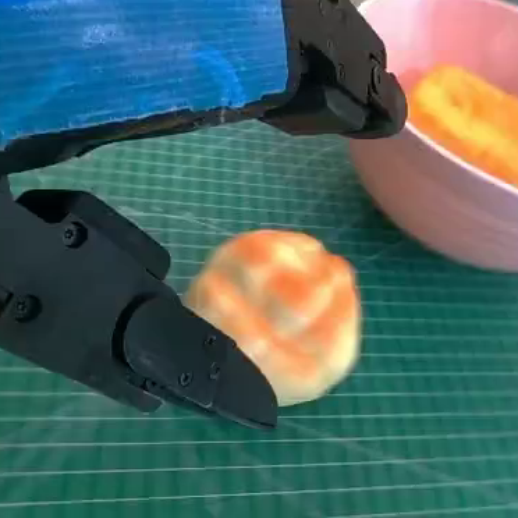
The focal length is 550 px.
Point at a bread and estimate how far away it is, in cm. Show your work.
Location: (283, 295)
Edge pixels: (227, 240), (348, 371)
Span in the image = sqrt((348 - 227)^2 + (371 - 240)^2) = 178 px
Physical span ≈ 7.2 cm
Distance from the camera = focal length * physical span / span in the image = 550 * 7.2 / 178 = 22.2 cm
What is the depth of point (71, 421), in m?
0.21
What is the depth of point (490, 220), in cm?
23.5
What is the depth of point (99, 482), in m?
0.20
